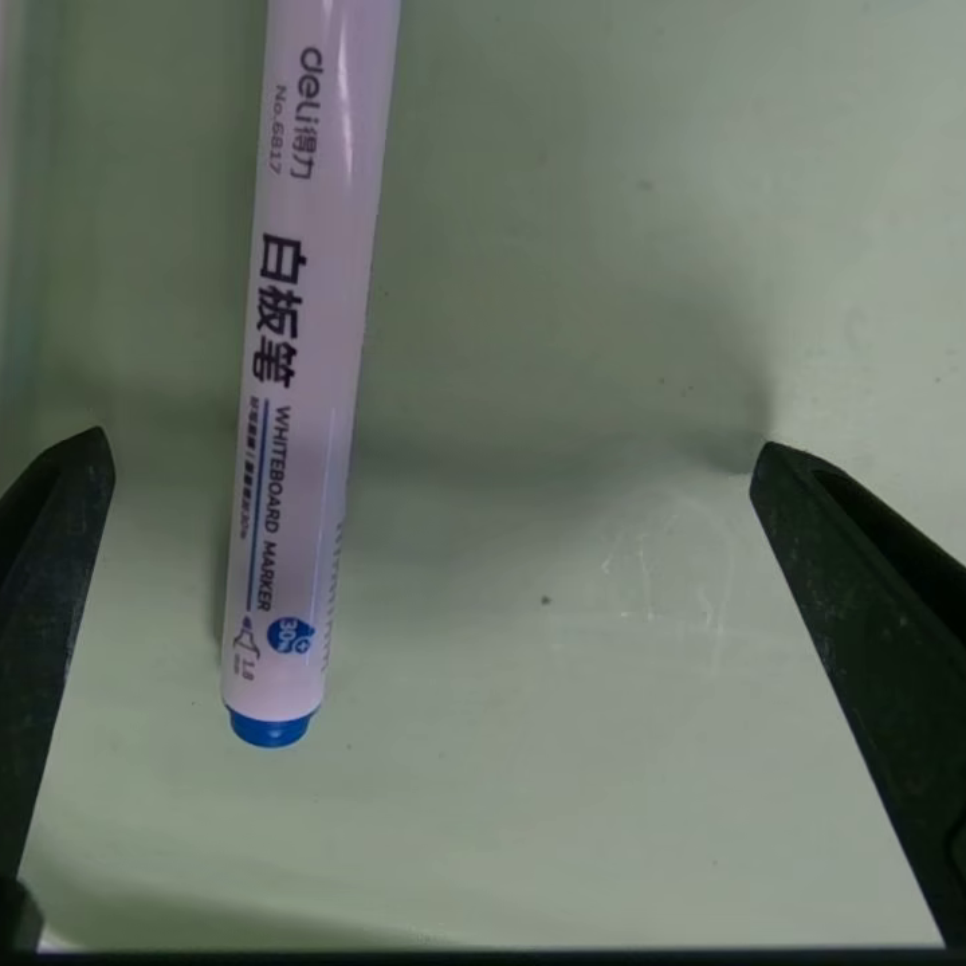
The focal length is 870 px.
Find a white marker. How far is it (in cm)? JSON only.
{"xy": [330, 38], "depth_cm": 9.6}
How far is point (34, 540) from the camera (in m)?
0.10
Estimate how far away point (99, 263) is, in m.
0.12
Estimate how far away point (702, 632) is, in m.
0.14
